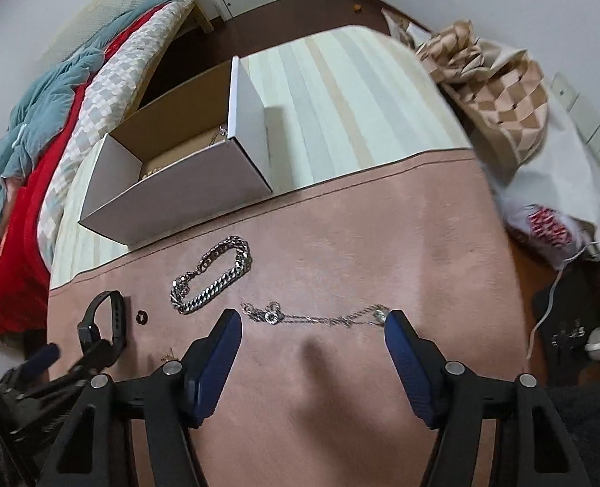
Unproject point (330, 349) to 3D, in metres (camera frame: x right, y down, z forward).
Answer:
(0.019, 0.068, 0.163)

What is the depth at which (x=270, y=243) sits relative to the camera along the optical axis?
0.202m

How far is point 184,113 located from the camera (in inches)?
9.70

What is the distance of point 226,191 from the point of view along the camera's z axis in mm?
202

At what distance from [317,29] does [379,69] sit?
1300 mm

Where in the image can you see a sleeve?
(597, 441)

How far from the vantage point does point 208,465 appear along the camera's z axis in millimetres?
151

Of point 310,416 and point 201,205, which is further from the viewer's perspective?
point 201,205

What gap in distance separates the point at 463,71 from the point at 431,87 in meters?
0.425

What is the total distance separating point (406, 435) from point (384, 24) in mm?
1573

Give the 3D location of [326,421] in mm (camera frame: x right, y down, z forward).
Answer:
(16, 115, 146)

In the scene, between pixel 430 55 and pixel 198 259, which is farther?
pixel 430 55

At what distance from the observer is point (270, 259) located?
197mm

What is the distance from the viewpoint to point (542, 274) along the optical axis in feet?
1.505

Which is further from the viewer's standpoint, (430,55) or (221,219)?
(430,55)

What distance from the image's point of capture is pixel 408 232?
6.88 inches

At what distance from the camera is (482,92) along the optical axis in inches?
18.57

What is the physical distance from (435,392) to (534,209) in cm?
58.4
